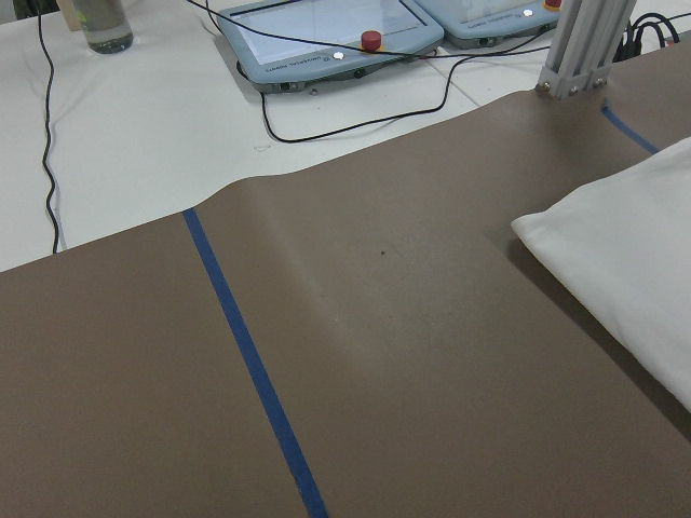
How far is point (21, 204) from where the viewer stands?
0.568 m

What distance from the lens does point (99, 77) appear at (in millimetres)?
728

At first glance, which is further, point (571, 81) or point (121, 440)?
point (571, 81)

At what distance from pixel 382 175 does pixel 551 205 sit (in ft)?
0.466

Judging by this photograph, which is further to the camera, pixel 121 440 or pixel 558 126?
pixel 558 126

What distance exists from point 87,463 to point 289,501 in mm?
120

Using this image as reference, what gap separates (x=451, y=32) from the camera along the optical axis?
73.8 cm

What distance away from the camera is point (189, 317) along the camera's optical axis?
34.9 centimetres

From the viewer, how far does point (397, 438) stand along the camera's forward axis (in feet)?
0.969

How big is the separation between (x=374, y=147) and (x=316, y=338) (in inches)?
8.04

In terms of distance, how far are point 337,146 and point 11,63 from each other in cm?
53.5

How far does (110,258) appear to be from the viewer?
1.255 ft

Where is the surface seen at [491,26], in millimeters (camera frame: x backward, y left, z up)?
(-734, -213, 345)

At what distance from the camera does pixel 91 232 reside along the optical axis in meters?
0.540

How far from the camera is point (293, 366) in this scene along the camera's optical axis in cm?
32.5

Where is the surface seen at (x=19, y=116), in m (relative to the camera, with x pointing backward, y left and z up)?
(-0.673, 0.439, 0.197)

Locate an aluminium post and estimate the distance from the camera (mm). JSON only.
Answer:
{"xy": [583, 44], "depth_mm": 454}

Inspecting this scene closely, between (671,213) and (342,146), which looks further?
(342,146)
